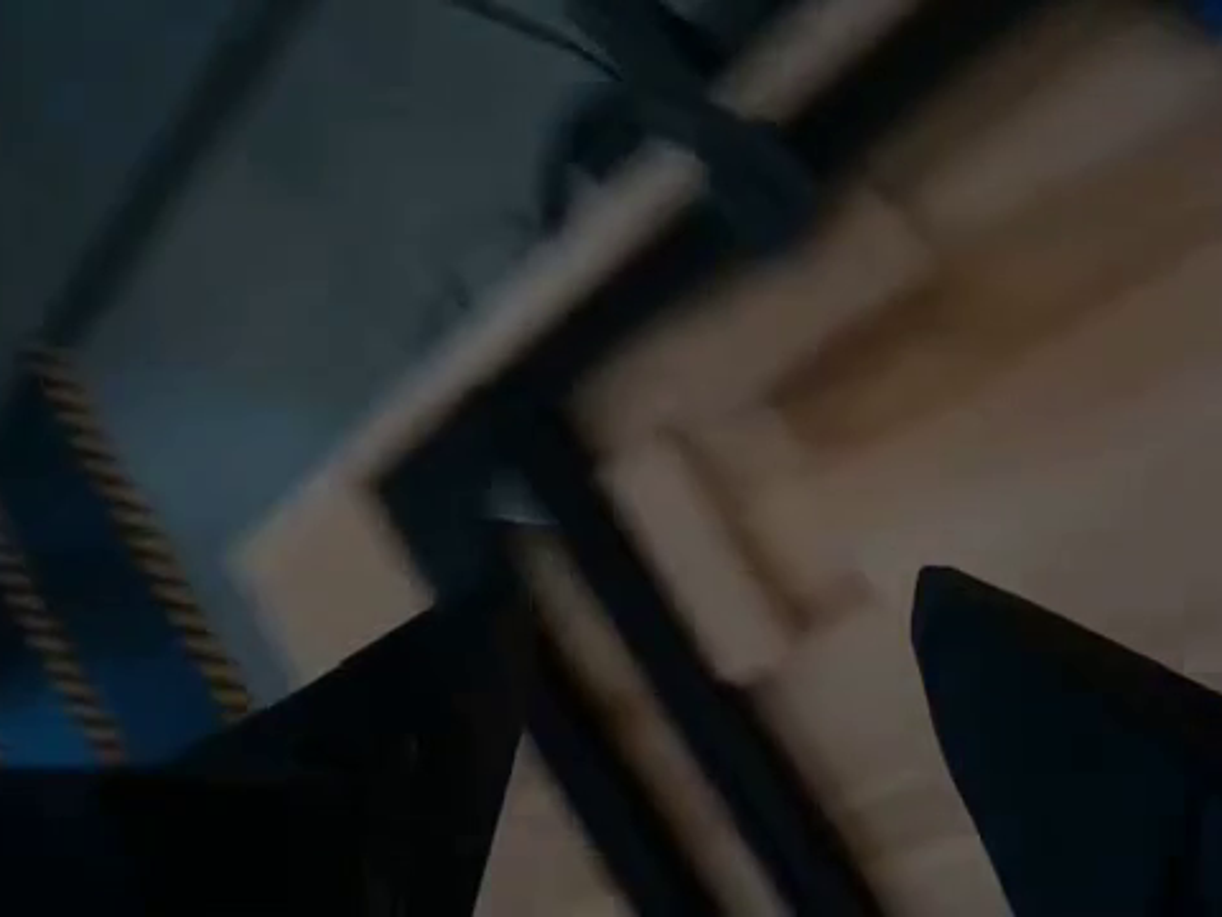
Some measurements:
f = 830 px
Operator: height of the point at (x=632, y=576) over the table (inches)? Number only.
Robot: 0.7
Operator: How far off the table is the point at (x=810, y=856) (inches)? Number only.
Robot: 0.7
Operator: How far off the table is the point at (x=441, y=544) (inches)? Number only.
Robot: 0.9
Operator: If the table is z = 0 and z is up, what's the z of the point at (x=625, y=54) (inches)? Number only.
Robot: 1.6
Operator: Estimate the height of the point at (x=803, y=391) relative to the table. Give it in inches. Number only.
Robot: 0.0
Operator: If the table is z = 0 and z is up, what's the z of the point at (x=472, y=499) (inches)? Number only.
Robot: 0.9
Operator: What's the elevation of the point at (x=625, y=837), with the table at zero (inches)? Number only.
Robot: 0.8
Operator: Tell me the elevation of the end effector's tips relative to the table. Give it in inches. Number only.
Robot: 5.5
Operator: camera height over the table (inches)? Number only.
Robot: 9.4
